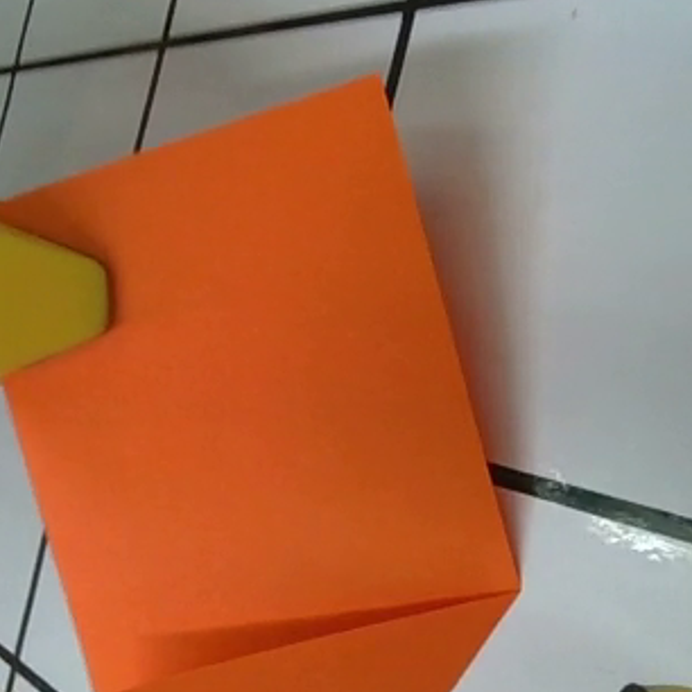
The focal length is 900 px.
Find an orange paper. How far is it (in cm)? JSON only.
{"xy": [261, 478], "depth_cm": 17.5}
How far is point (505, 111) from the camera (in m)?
0.18
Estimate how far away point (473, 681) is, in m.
0.17
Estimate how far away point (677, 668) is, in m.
0.15
